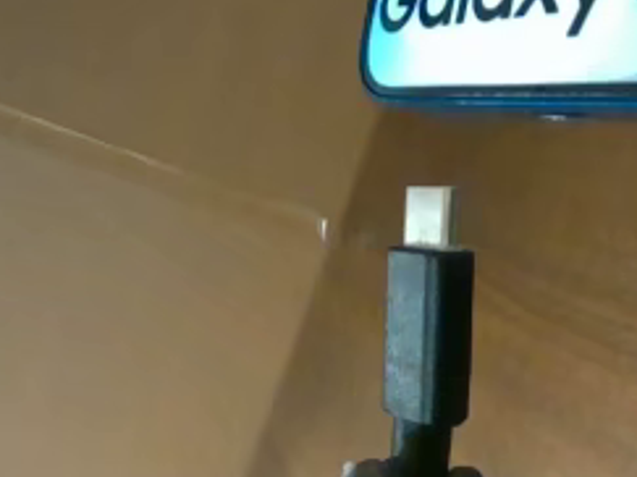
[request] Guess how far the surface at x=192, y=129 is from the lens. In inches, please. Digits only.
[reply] 32.9
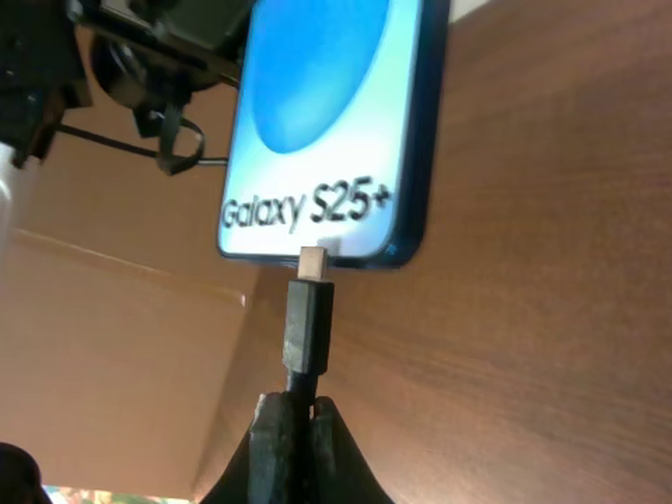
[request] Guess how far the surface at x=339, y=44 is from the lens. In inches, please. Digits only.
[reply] 4.2
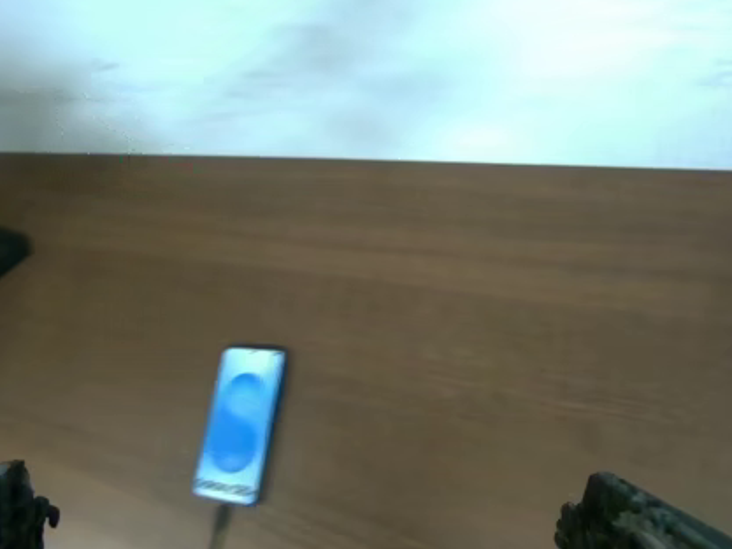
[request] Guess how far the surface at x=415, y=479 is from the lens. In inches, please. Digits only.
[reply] 20.2
